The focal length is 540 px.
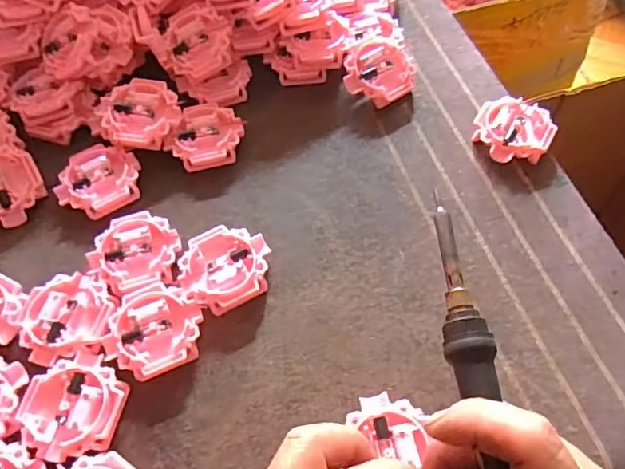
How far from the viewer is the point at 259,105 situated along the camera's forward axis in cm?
41.2

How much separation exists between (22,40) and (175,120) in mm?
130

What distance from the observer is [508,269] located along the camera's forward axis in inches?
12.89

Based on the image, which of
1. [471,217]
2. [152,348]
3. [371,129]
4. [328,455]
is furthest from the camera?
[371,129]

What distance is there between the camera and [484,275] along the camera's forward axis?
32.8cm

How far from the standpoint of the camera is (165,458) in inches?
11.34

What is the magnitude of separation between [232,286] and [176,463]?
0.326 feet

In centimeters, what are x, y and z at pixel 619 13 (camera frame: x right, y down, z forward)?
(80.3, -57.9, 136.5)

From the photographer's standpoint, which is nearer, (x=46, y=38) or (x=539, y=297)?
(x=539, y=297)

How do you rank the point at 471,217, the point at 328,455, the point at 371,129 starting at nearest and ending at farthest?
the point at 328,455 → the point at 471,217 → the point at 371,129

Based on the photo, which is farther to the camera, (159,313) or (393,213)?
(393,213)

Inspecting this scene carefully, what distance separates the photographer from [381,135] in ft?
1.283

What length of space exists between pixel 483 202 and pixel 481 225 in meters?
0.018

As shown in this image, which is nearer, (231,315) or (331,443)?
(331,443)

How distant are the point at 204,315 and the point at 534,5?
66.0 cm

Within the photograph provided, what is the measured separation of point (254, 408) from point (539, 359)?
16.3 centimetres

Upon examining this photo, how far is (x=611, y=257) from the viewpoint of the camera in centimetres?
32.6

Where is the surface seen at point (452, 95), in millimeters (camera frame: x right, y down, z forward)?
(107, -107, 406)

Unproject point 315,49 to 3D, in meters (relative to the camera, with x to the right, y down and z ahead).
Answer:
(0.003, -0.138, 0.402)

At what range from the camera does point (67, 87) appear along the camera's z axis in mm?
401

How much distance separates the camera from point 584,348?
29.7 centimetres

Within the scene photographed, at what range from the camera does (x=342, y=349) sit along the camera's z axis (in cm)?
31.0

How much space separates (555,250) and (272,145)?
206 millimetres
